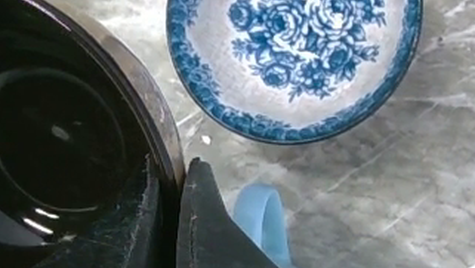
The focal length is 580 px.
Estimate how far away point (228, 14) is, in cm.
31.2
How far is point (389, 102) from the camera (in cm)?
32.3
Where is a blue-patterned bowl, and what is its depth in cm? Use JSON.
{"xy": [296, 2], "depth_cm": 30.8}
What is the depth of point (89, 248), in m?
0.09
